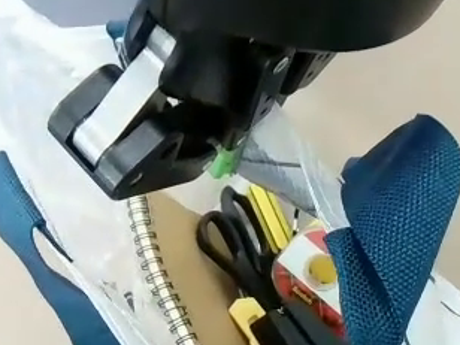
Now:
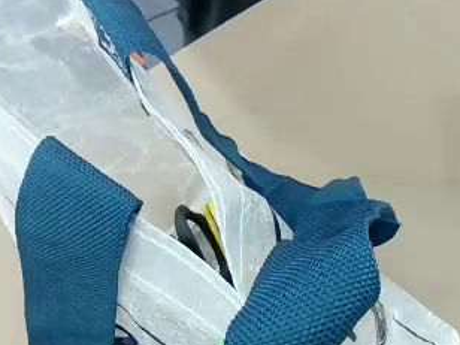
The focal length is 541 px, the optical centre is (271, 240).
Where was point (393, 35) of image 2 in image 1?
[428, 26]
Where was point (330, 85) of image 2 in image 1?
[368, 74]
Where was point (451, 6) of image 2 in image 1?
out of view
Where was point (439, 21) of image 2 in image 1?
out of view
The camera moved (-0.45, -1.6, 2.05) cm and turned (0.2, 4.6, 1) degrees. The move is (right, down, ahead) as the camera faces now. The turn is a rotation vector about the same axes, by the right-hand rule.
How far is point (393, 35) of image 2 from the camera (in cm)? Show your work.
Same point in image 1: (428, 26)
Lens distortion: too large to triangulate
Depth ≈ 47.4 cm
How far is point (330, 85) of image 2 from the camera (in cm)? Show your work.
Same point in image 1: (368, 74)
Lens distortion: too large to triangulate
Depth ≈ 46.4 cm
